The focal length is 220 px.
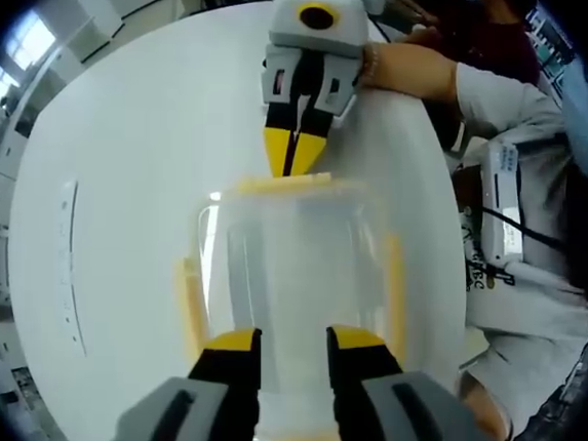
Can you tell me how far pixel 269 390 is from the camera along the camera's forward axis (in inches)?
7.14

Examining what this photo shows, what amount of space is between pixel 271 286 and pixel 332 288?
0.198 feet

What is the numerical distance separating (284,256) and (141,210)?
0.18 meters

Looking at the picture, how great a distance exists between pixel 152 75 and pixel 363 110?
369mm

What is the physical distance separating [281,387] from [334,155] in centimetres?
26.2

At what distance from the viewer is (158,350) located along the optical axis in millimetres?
187

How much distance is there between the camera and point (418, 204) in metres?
0.22

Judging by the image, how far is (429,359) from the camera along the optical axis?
18.5cm

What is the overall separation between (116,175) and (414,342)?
44.2 cm

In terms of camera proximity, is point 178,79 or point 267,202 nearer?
point 267,202

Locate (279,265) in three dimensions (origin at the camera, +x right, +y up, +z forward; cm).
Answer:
(-1.4, -4.3, 20.8)

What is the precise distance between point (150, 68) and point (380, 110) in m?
0.42

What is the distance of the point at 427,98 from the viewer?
0.821ft

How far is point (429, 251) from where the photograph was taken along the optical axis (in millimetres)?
209

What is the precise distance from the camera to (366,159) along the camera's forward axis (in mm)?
229

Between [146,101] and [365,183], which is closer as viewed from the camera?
[365,183]

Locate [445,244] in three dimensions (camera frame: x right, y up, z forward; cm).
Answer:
(18.1, -2.7, 21.1)

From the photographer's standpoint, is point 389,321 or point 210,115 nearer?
point 389,321

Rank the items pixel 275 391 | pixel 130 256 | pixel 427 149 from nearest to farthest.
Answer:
pixel 275 391
pixel 130 256
pixel 427 149

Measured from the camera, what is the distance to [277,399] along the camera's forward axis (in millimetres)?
179

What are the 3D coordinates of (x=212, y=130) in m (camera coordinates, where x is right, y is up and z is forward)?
(-0.098, 0.110, 0.236)

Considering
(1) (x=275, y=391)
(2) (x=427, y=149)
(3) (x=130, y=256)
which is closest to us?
(1) (x=275, y=391)

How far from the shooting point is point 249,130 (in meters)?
0.23
